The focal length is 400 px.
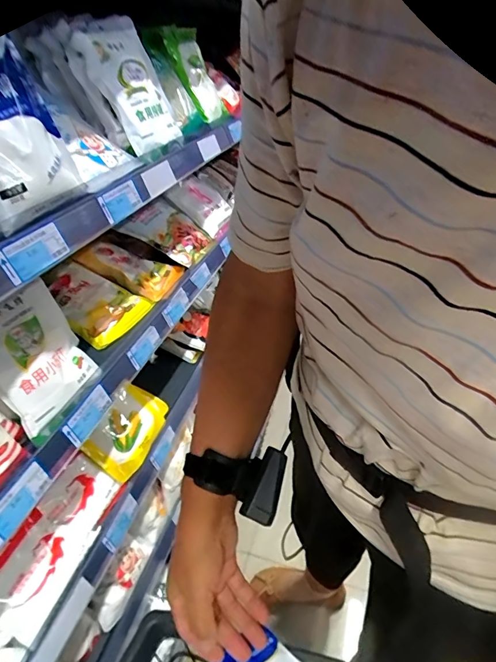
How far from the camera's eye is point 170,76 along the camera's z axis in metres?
0.703

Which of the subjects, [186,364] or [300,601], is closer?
[186,364]

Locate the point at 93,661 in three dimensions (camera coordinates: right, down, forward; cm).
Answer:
(-25.2, 54.0, 66.1)

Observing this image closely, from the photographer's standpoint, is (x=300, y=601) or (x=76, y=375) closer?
(x=76, y=375)

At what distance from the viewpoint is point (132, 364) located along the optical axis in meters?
0.614

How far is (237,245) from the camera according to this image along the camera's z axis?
339 millimetres

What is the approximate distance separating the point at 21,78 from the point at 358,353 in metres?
0.419

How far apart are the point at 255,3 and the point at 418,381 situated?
9.09 inches

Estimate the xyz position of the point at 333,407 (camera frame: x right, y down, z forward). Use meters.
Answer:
(0.072, 0.065, 0.342)

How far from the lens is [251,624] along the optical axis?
1.355 ft

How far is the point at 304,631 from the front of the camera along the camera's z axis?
3.451ft

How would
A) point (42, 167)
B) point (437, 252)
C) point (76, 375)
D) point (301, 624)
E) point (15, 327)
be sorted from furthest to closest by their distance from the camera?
point (301, 624), point (76, 375), point (15, 327), point (42, 167), point (437, 252)

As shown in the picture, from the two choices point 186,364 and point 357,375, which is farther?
point 186,364

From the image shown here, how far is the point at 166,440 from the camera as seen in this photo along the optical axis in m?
0.768

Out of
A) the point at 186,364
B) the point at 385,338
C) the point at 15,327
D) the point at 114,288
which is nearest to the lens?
the point at 385,338

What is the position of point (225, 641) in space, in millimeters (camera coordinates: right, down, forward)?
(-23, 312, 407)

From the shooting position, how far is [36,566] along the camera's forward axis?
0.521 metres

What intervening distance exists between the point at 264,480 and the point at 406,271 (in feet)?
0.895

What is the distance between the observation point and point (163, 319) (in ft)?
2.258

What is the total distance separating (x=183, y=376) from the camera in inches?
35.07

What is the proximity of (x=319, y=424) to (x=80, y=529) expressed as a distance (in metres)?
0.410

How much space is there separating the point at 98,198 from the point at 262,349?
0.280m

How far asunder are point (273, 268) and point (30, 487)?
0.360 metres
